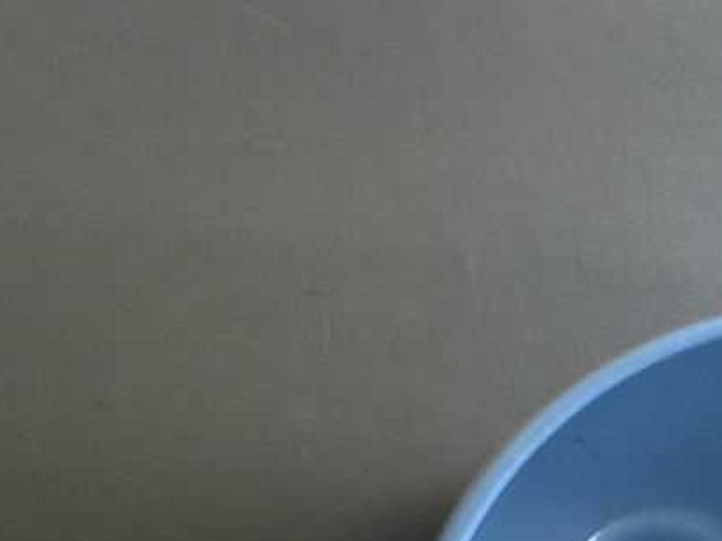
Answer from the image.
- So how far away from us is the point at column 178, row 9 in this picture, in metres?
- About 0.192 m.
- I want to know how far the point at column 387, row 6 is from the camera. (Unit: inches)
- About 7.7 in.
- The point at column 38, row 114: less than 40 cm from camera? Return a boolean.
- True
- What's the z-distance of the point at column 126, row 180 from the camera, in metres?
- About 0.184 m.
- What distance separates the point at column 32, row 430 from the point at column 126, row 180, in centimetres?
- About 5.8 cm.
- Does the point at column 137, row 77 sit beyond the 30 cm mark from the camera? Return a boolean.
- False
